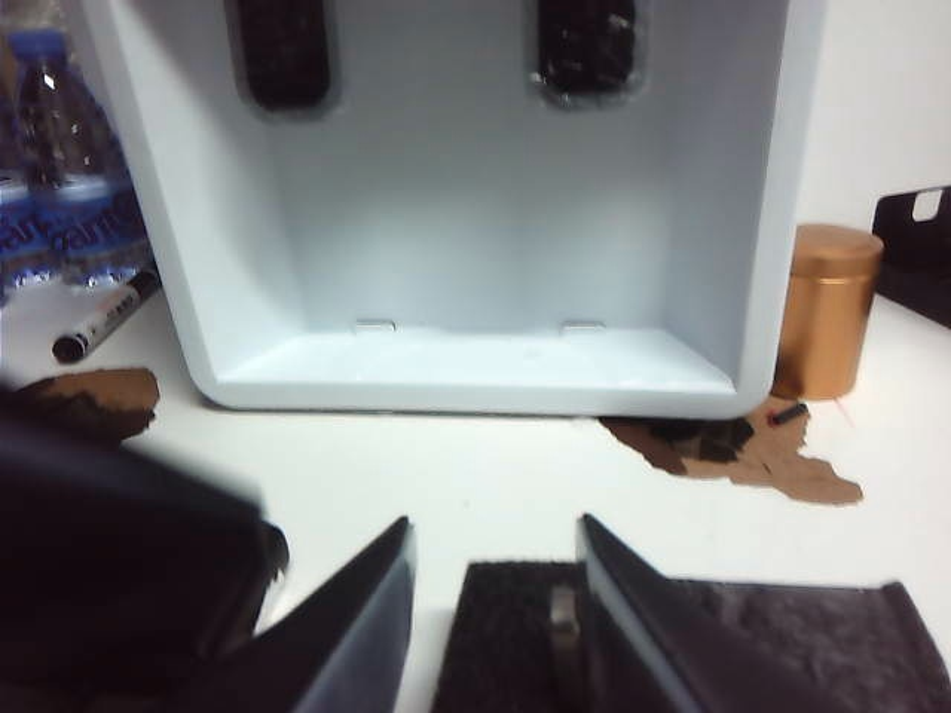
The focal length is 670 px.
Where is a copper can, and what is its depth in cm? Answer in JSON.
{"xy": [828, 305], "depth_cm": 26.9}
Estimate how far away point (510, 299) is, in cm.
30.9
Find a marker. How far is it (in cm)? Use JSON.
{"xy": [103, 318], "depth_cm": 41.3}
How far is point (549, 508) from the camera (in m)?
0.241
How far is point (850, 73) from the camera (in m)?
0.431
